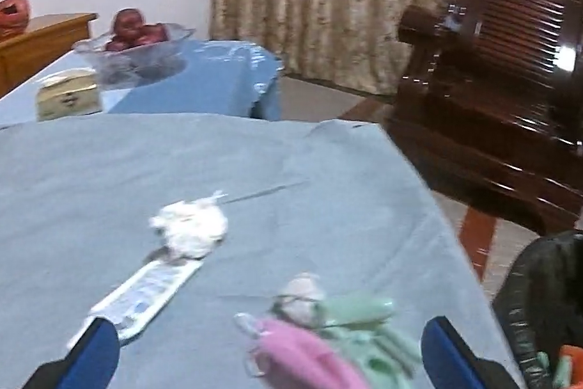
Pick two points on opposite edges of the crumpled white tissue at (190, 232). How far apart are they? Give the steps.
Actual size ≈ 5.5 cm
Edges: (183, 200), (197, 259)
Size in the image = sqrt((197 - 183)^2 + (259 - 200)^2) = 61 px
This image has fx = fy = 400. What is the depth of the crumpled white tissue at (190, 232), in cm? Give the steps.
Depth = focal length * actual size / size in the image = 400 * 5.5 / 61 = 36.1 cm
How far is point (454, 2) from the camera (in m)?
1.446
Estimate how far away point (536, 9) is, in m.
1.279
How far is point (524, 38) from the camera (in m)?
1.352
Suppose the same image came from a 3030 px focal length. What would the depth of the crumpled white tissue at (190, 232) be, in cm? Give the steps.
Depth = focal length * actual size / size in the image = 3030 * 5.5 / 61 = 273.2 cm
